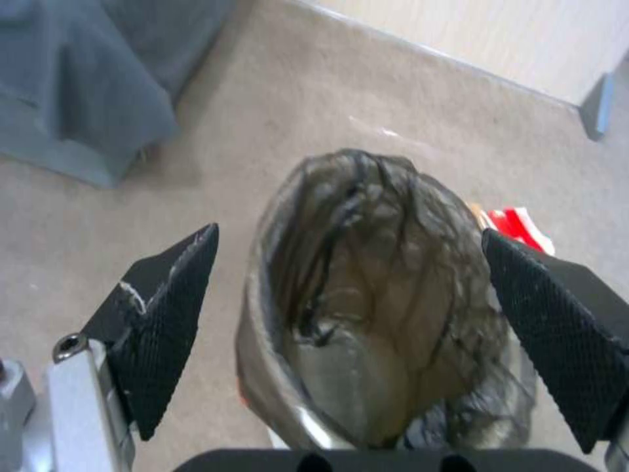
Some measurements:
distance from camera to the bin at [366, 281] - 467 mm
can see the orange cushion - no
